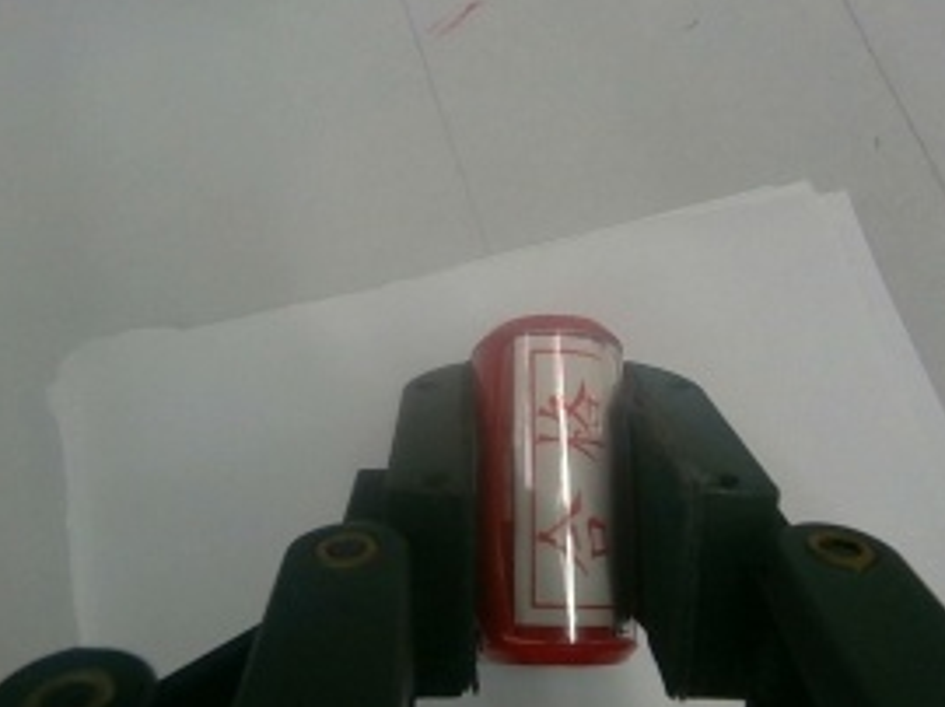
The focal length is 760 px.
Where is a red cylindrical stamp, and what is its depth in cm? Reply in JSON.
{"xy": [547, 358], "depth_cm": 9.4}
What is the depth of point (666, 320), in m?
0.141
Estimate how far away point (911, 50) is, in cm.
16.0
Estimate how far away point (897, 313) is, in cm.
14.2
